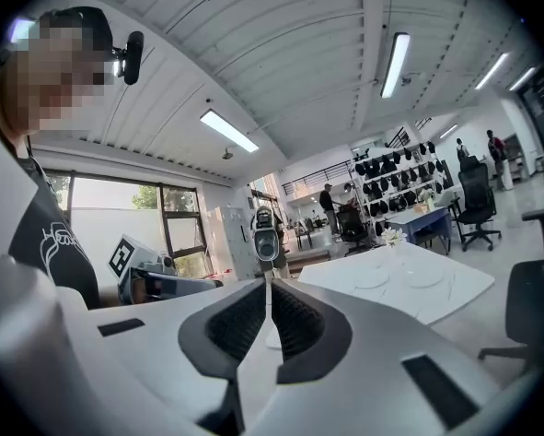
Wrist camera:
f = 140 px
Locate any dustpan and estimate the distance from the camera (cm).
Dustpan not visible

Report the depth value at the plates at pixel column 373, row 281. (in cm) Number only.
47

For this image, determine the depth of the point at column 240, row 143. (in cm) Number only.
208

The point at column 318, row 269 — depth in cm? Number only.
83

